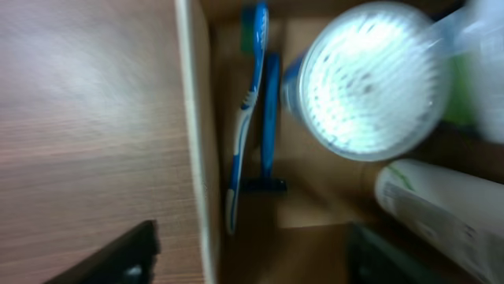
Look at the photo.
Q: Before approaching the blue-and-white toothbrush, how far must I move horizontally and vertically to be lined up? Round it.
A: right by 1 centimetre and up by 7 centimetres
Q: From the fingertips, how far forward (along the gripper axis) is the blue-and-white toothbrush? Round it.
A: 16 centimetres
